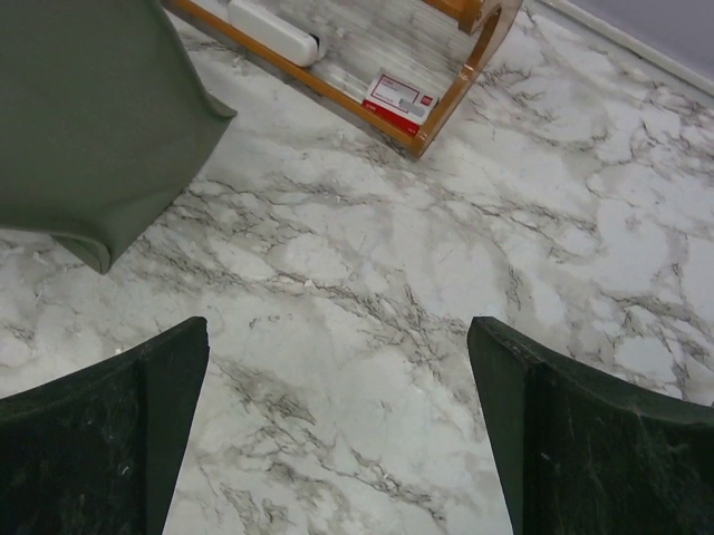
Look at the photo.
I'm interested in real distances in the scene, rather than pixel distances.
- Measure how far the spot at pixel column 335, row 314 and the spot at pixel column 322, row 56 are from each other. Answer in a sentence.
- The spot at pixel column 335, row 314 and the spot at pixel column 322, row 56 sit about 0.274 m from each other.
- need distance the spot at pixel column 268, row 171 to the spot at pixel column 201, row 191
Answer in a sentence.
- The real-world distance between the spot at pixel column 268, row 171 and the spot at pixel column 201, row 191 is approximately 0.072 m.
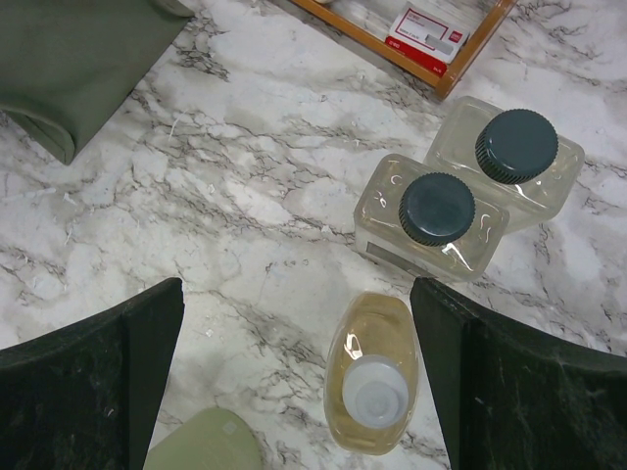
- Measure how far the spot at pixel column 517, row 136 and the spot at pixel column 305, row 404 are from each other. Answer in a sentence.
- The spot at pixel column 517, row 136 and the spot at pixel column 305, row 404 sit about 0.283 m from each other.
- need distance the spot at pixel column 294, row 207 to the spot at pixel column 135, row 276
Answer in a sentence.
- The real-world distance between the spot at pixel column 294, row 207 and the spot at pixel column 135, row 276 is approximately 0.174 m.
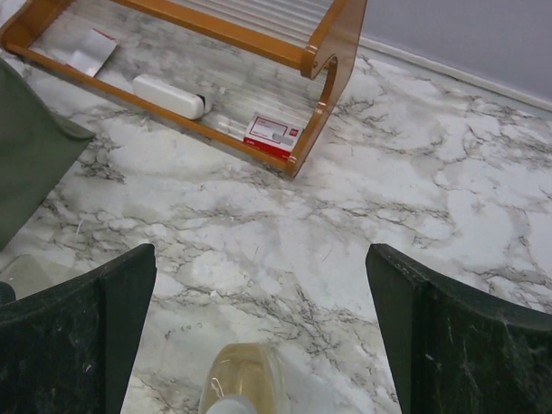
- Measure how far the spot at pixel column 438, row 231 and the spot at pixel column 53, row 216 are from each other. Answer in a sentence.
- The spot at pixel column 438, row 231 and the spot at pixel column 53, row 216 sit about 0.474 m from each other.
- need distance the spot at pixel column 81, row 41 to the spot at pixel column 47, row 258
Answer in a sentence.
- The real-world distance between the spot at pixel column 81, row 41 and the spot at pixel column 47, row 258 is approximately 0.349 m.
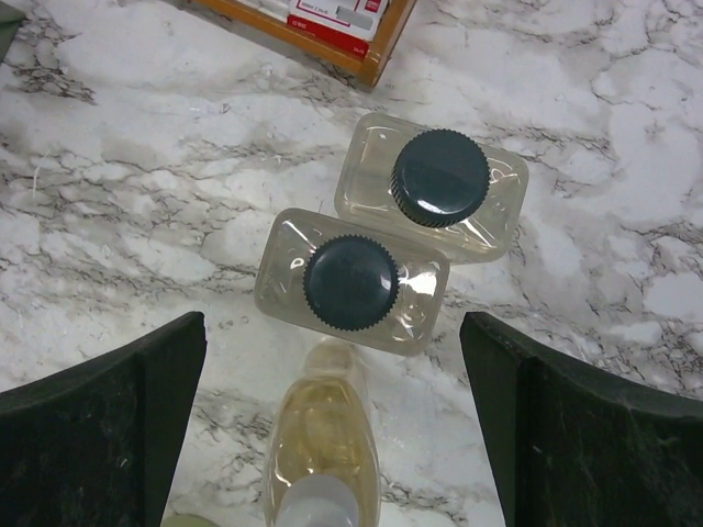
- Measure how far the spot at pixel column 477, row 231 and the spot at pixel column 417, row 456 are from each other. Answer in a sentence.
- The spot at pixel column 477, row 231 and the spot at pixel column 417, row 456 sit about 0.227 m from each other.
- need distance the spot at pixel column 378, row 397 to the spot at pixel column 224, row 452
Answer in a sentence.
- The real-world distance between the spot at pixel column 378, row 397 and the spot at pixel column 224, row 452 is approximately 0.126 m.
